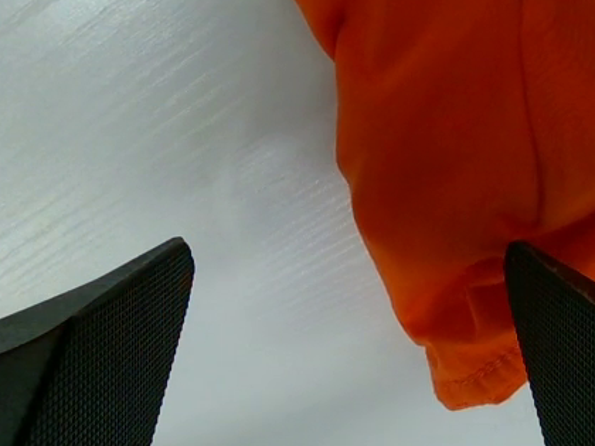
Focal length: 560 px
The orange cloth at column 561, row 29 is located 7.7 centimetres from the end effector's fingertips.
